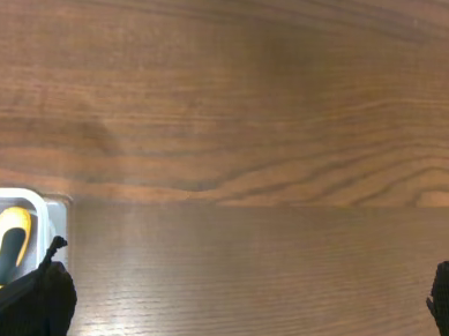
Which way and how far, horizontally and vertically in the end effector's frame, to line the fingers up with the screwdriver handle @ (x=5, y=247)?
202 millimeters to the left / 125 millimeters down
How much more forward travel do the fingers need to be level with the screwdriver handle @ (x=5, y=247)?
174 millimeters
